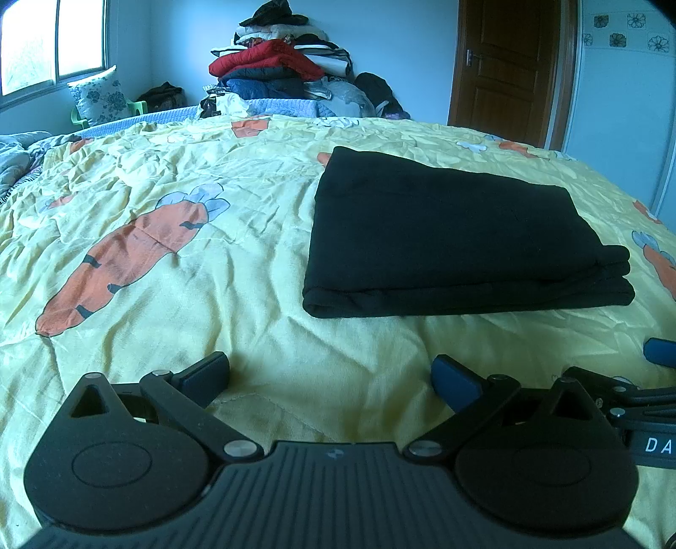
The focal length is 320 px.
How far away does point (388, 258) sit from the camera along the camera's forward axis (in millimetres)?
180

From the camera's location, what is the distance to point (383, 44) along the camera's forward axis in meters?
1.887

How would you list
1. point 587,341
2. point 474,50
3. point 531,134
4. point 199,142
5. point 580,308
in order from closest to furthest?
point 587,341 → point 580,308 → point 199,142 → point 474,50 → point 531,134

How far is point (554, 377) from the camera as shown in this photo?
0.137 m

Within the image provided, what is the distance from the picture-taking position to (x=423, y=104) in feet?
7.043

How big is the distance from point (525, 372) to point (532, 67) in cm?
279.4

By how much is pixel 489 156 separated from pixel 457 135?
0.477 feet

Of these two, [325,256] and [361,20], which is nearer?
[325,256]

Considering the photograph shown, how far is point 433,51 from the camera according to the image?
6.106 ft

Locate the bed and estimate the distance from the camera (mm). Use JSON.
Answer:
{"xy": [168, 202], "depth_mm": 289}

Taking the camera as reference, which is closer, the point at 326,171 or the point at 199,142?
the point at 326,171

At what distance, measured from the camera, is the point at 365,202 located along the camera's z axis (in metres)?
0.245

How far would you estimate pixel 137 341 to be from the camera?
0.496ft

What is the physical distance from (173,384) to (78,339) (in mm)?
117

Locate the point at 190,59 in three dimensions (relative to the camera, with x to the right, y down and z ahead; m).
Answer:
(-1.271, -1.971, 2.028)

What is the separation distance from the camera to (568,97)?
3.308 feet

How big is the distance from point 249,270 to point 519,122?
2734 millimetres

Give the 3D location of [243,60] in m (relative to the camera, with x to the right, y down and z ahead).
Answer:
(-0.549, -1.343, 1.487)
